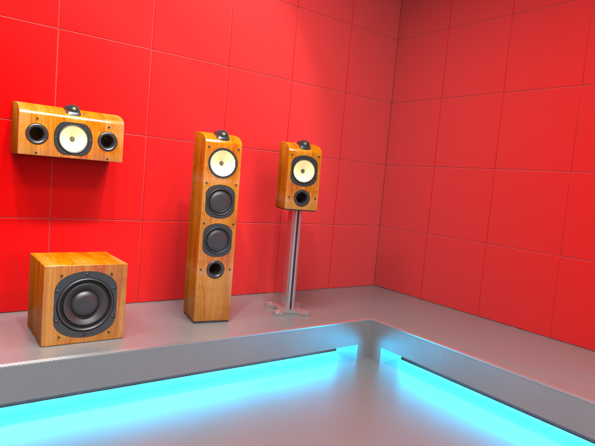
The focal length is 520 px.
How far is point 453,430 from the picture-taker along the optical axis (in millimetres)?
2333

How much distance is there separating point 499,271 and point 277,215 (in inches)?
60.5

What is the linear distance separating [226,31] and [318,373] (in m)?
2.16

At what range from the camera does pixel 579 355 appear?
2793 mm

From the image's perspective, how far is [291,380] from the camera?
2755mm

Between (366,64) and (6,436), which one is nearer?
(6,436)

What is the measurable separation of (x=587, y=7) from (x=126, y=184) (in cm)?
285

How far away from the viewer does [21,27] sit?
259 cm

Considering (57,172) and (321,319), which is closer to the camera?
(57,172)

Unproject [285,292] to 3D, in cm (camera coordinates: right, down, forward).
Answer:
(-8, 43, 319)

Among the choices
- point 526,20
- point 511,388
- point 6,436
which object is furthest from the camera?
point 526,20

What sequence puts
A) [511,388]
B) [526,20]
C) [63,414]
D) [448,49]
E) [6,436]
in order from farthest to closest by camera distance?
[448,49], [526,20], [511,388], [63,414], [6,436]

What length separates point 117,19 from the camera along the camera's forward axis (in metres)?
2.85

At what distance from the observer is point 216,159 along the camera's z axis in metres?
2.75

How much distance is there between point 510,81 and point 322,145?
4.36 ft

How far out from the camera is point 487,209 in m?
3.45

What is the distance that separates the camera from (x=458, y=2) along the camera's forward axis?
3672 millimetres

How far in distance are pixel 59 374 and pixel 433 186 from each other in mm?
2763

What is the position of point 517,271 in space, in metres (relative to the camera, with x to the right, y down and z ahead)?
(1.40, 0.31, 3.28)

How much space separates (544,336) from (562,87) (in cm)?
150

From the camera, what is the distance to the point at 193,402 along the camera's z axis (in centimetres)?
240

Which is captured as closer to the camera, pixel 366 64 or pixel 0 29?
pixel 0 29

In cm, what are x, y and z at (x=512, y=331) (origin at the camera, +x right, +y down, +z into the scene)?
(133, 67, 319)
